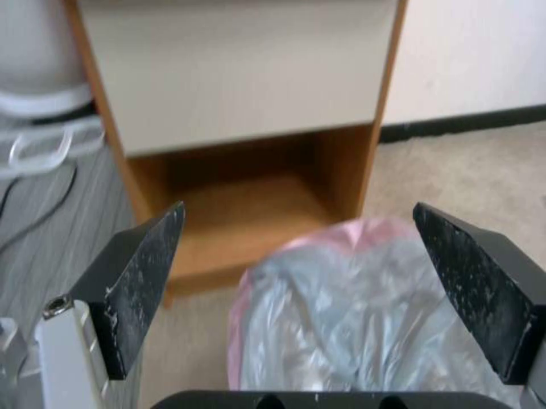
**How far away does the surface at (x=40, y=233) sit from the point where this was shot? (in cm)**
around 65.6 centimeters

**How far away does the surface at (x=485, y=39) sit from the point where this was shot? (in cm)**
around 80.4 centimeters

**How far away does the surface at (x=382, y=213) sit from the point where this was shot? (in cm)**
around 72.2 centimeters

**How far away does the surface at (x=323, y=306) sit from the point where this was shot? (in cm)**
around 23.1 centimeters

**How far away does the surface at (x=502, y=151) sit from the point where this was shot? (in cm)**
around 89.7 centimeters

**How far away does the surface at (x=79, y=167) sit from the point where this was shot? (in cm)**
around 80.5 centimeters

